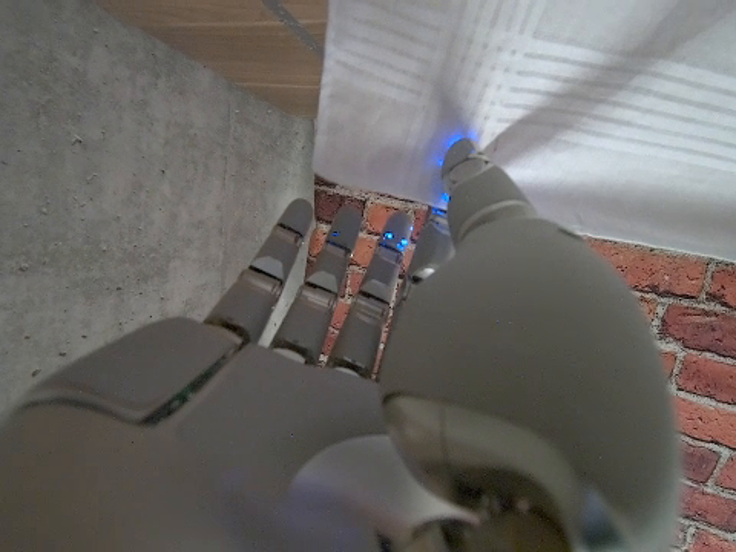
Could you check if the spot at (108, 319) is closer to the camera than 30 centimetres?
no
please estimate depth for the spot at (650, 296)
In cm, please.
approximately 53.9 centimetres
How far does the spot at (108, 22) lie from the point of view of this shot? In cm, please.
approximately 40.3 centimetres
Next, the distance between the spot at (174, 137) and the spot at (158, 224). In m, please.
approximately 0.119 metres
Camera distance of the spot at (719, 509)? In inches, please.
approximately 21.2 inches
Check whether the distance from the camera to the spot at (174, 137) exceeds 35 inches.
no
